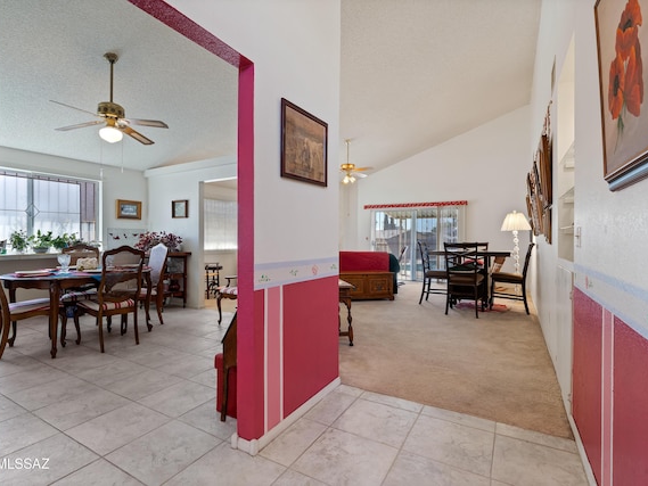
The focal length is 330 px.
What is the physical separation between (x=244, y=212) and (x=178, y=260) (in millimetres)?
4016

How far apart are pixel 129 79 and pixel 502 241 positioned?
7.46 metres

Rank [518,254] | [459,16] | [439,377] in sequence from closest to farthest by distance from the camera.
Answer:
1. [439,377]
2. [459,16]
3. [518,254]

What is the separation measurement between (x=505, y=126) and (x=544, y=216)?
5173 mm

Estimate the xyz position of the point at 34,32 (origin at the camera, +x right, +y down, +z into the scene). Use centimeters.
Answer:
(-230, -167, 256)

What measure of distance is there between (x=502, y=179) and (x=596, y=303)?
271 inches

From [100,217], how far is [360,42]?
4666 mm

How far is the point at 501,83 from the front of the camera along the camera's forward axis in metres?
5.63

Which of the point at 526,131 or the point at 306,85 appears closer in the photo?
the point at 306,85

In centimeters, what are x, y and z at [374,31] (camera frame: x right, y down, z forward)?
(55, -233, 366)

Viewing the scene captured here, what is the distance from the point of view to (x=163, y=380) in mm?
2506

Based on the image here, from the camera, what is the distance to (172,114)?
13.9 feet

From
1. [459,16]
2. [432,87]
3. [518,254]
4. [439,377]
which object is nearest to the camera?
[439,377]

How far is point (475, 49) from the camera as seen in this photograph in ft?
14.4

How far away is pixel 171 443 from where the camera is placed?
68.2 inches

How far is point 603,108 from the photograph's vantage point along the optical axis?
119 cm

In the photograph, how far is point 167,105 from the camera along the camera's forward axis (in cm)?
401

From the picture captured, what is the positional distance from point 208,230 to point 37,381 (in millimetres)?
4357

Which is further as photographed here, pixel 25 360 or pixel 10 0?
pixel 25 360

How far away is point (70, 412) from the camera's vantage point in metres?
2.01

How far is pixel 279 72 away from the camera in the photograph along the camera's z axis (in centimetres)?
186

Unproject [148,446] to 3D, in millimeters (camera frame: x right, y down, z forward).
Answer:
(-918, 1066, 1697)
